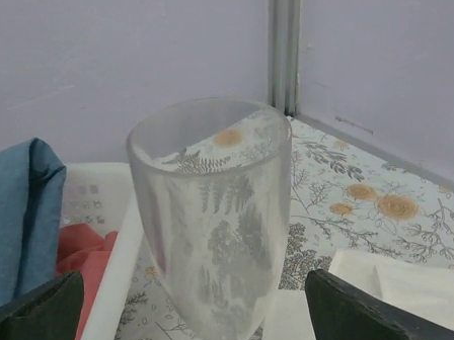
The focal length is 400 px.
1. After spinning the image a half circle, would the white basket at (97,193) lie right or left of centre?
right
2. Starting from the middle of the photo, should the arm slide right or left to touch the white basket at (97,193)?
left
